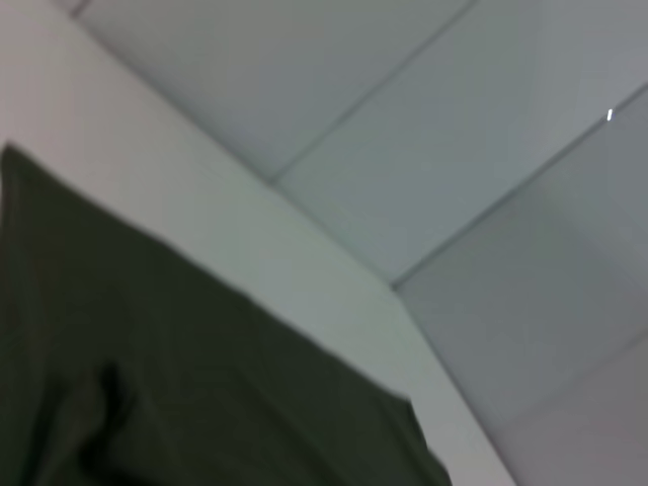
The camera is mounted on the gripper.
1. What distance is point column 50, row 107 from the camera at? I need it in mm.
536 mm from the camera.
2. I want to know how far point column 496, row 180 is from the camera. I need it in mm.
It's about 1188 mm away.
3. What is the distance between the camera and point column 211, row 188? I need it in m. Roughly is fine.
0.75 m from the camera.
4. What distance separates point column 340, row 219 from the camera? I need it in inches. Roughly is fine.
Depth: 45 in.
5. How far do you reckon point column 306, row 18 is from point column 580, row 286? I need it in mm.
Roughly 622 mm in a straight line.
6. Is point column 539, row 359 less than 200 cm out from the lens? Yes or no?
Yes
